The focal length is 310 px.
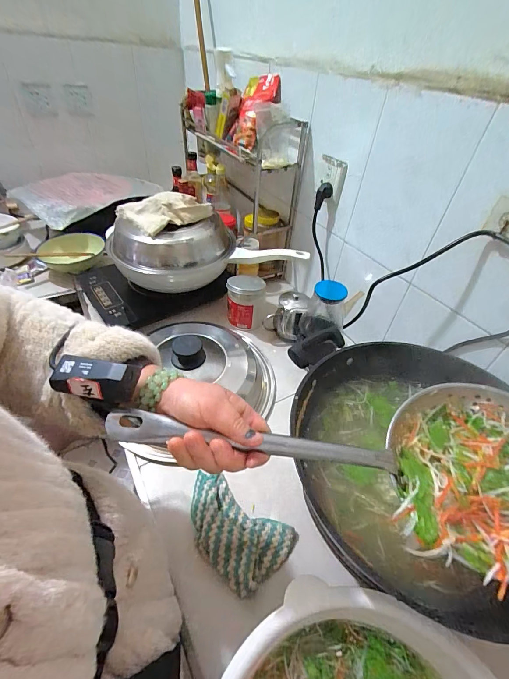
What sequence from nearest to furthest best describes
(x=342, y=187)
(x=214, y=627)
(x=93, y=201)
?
(x=214, y=627), (x=342, y=187), (x=93, y=201)

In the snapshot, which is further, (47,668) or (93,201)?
(93,201)

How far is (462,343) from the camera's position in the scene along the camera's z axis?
1.888 feet

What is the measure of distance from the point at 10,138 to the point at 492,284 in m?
1.519

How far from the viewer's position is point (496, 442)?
1.115 ft

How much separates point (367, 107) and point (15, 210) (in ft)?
4.330

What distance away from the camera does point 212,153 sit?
1027 mm

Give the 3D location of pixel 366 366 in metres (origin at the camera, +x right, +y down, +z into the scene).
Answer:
(0.199, 0.048, 0.555)

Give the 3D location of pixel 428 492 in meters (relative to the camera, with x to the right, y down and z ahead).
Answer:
(0.177, 0.156, 0.317)

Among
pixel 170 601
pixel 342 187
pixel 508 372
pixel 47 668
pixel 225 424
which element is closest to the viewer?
pixel 47 668

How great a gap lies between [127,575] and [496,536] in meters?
0.352

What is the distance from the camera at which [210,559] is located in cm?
45.2

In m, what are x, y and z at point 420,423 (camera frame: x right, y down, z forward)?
(0.193, 0.098, 0.363)

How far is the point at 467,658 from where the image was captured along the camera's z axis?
0.313m

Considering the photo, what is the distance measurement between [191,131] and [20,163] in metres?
0.644

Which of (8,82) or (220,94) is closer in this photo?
(220,94)

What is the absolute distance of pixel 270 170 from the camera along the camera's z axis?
2.558 feet

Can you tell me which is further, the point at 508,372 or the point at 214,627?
the point at 508,372

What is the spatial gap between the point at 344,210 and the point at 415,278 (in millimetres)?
257

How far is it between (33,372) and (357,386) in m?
0.470

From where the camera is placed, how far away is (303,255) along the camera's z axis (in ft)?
2.580

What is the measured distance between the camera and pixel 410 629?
0.344 metres

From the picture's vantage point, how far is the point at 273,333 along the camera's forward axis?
2.704ft
